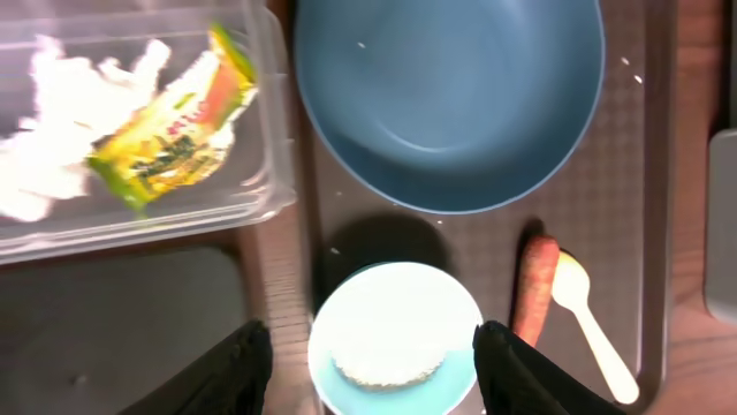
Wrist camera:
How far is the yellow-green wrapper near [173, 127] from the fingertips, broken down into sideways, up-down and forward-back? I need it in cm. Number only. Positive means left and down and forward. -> 13.1, -1.2, 17.3
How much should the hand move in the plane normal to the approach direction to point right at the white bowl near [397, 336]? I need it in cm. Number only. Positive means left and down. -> -2.0, 13.9
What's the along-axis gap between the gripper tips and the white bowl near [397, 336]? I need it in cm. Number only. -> 14.1
